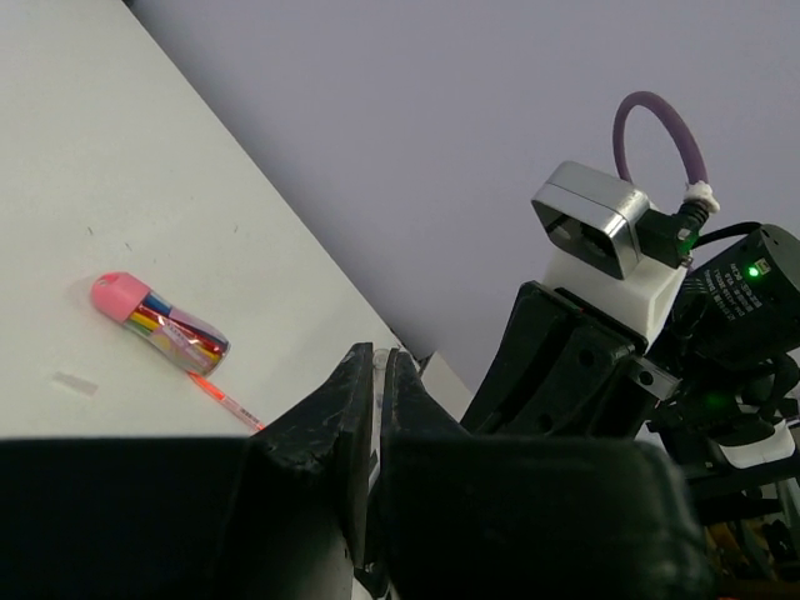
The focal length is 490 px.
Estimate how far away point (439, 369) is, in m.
0.82
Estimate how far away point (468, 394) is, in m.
0.85
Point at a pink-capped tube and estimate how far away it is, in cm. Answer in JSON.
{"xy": [156, 323], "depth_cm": 46.0}
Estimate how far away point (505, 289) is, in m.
0.74
